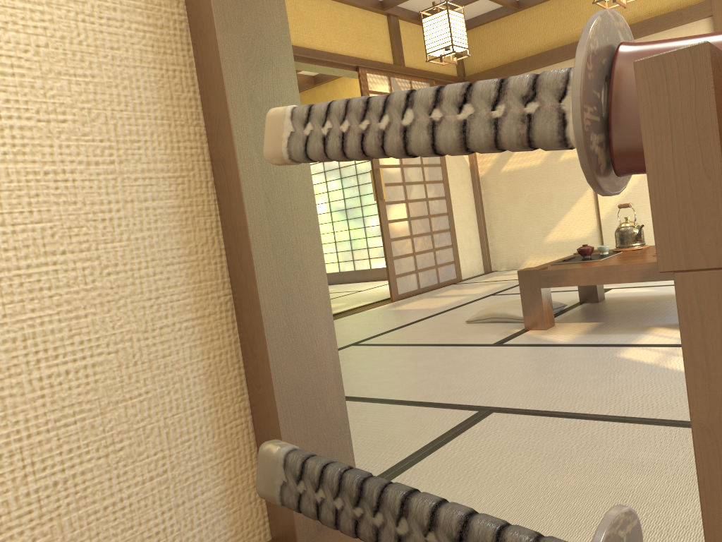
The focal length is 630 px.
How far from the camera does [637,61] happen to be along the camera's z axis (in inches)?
7.2

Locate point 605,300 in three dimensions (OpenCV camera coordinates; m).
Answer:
(1.65, 0.20, 4.23)

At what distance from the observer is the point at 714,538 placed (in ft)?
0.62

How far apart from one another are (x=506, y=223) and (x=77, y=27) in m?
6.88

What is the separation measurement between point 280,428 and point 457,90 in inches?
36.7

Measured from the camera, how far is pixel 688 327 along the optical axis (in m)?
0.19

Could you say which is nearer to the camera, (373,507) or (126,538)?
(373,507)

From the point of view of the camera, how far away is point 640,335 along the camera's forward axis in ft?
10.0

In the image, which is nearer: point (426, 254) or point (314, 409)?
point (314, 409)

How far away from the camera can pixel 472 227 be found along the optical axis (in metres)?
7.55

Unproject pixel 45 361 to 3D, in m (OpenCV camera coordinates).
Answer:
(-0.47, 0.13, 0.92)

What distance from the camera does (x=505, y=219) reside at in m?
7.51

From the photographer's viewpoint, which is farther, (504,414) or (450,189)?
(450,189)

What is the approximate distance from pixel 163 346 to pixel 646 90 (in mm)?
1004

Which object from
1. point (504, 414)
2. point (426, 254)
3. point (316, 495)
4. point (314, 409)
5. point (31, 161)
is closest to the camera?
point (316, 495)

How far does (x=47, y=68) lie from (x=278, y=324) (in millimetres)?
569

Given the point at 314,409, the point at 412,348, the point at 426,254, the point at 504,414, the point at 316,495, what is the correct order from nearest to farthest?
the point at 316,495, the point at 314,409, the point at 504,414, the point at 412,348, the point at 426,254

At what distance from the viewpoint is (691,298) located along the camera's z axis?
7.2 inches

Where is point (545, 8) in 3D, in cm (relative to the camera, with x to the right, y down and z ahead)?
(201, -287, 683)

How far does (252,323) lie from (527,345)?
7.63 ft

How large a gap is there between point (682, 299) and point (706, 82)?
0.06 metres

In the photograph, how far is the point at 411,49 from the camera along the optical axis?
682 centimetres

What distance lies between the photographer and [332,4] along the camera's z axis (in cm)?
586
